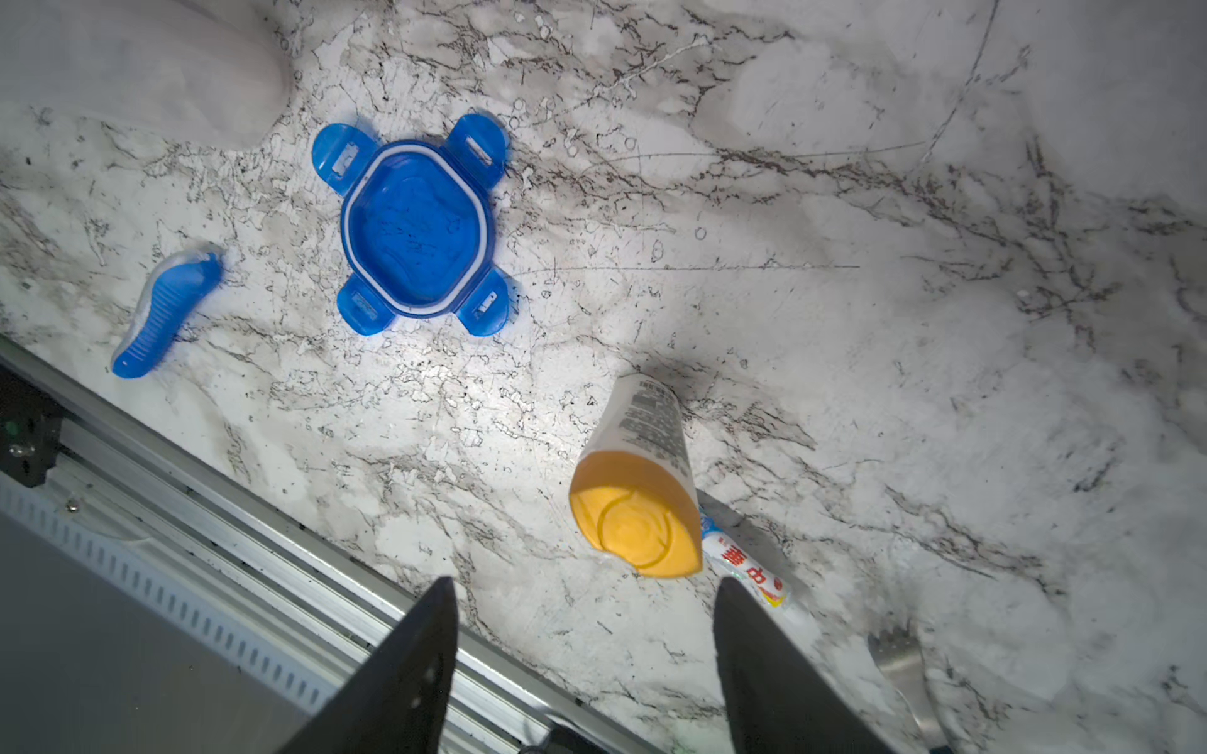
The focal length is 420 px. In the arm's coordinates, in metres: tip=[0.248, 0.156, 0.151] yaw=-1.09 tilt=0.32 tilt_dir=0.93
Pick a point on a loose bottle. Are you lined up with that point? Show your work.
Loose bottle: pixel (637, 497)
Spot straight below the gripper: (603, 544)
Gap right in the picture ≈ 0.008 m
Gap up in the picture ≈ 0.014 m
Picture right, in the arm's axes = (cos(yaw), sin(yaw)) = (cos(-1.09), sin(-1.09)) = (0.462, -0.887)
Picture up, in the arm's axes = (-sin(yaw), cos(yaw)) = (0.887, 0.462)
Move = gap right × picture right + gap up × picture up = 0.008 × (0.462, -0.887) + 0.014 × (0.887, 0.462) = (0.016, -0.001) m
Goal = tip + move = (0.248, 0.156) + (0.016, -0.001) = (0.264, 0.155) m
Length of the move = √(0.016² + (-0.001)²) = 0.016 m
Lined up (within 0.02 m)? 0.016 < 0.02, so yes
